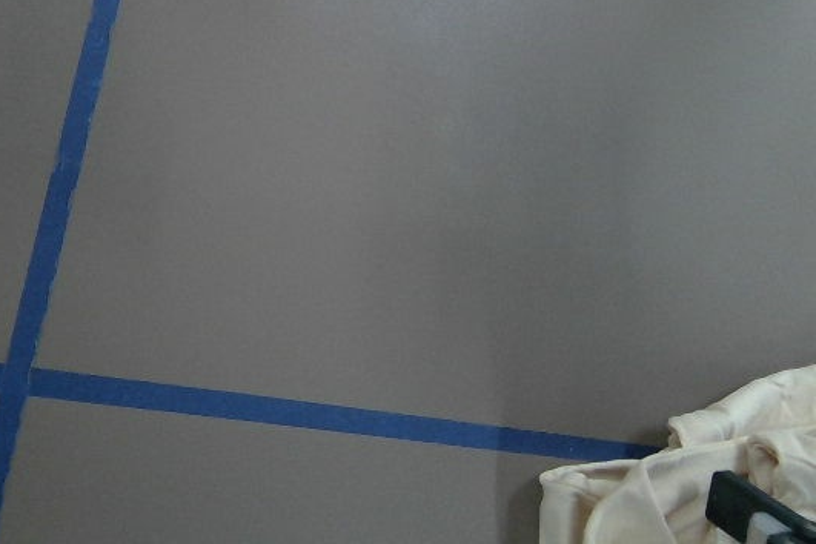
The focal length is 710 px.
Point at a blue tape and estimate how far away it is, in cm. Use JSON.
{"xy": [49, 383], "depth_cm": 25.5}
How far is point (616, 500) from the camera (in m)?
0.294
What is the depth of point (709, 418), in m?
0.316
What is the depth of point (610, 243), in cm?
33.9
